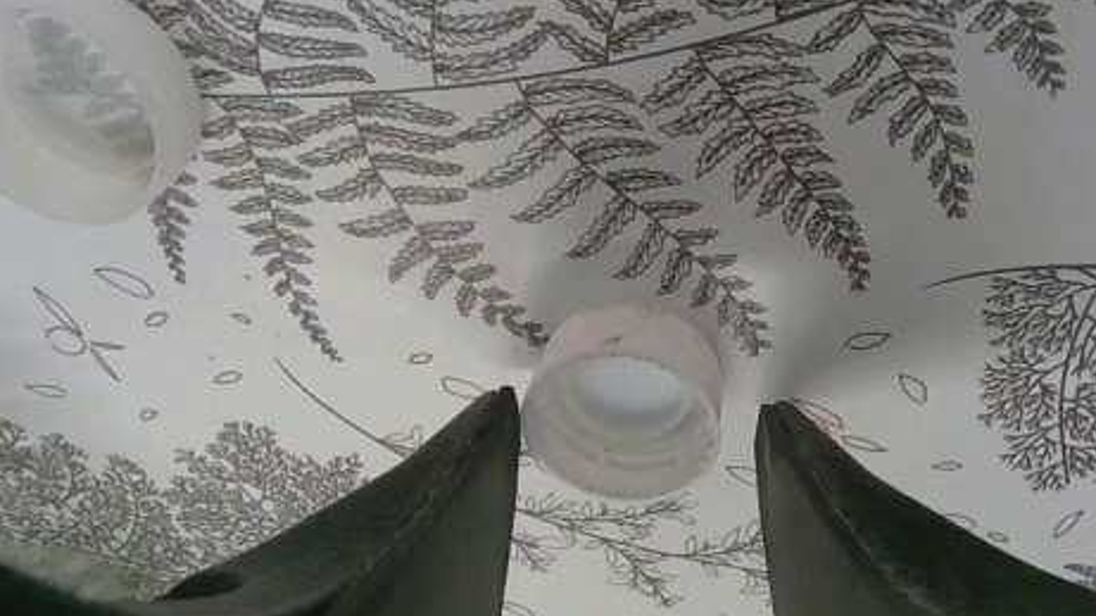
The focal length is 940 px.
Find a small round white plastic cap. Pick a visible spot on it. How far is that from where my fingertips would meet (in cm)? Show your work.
Where the fingertips would meet: pixel (635, 416), depth ~ 14.9 cm
Small round white plastic cap: pixel (624, 400), depth ~ 15.4 cm
Forward = object depth - fingertip depth = 15.4 - 14.9 = 0.5 cm
Right of the fingertips ~ -0.2 cm
Down from the fingertips ~ -0.2 cm
Distance = sqrt(forward**2 + right**2 + down**2) = sqrt(0.5**2 + (-0.2)**2 + (-0.2)**2) = 0.6 cm
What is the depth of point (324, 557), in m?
0.081
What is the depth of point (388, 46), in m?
0.128
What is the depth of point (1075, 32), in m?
0.116
